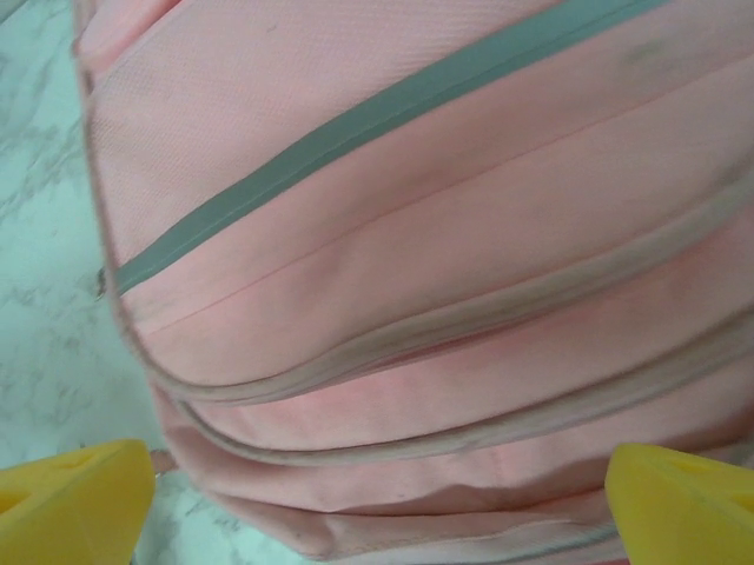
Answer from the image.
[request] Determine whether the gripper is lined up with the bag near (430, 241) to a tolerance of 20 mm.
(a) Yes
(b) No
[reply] b
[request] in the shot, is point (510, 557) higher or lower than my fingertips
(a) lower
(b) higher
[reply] a
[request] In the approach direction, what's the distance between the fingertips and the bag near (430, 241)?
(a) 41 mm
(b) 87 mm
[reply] a
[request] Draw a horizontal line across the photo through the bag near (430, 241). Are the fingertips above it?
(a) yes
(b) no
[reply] b
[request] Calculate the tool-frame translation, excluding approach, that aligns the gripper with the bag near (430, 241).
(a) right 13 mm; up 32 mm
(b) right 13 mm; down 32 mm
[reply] a
